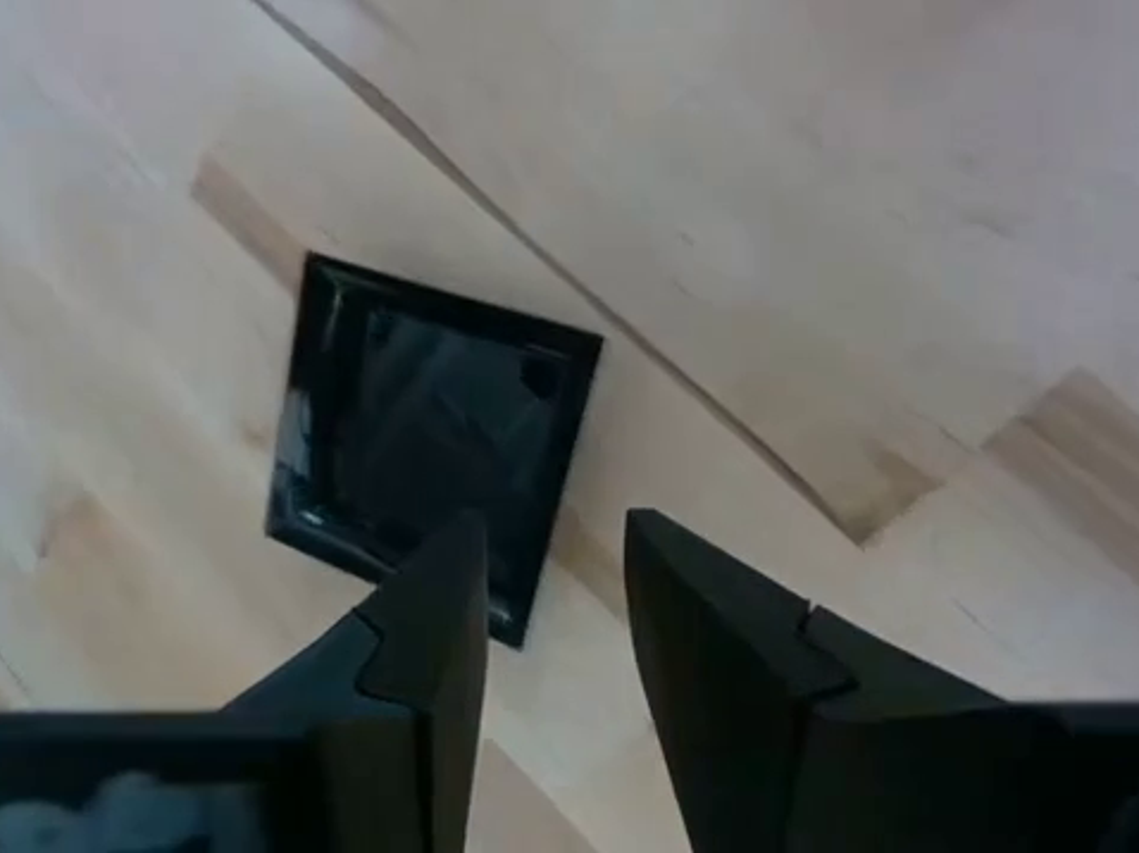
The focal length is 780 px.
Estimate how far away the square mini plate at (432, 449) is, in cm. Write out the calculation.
Physical span ≈ 6.2 cm
Edge pixels: (279, 415), (562, 490)
Span in pixels = √((562 − 279)² + (490 − 415)²) = 293 px
Depth = focal length × physical span / span in pixels = 780 × 6.2 / 293 = 16.5 cm
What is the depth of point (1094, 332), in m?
0.114
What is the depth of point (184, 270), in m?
0.184
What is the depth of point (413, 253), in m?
0.158
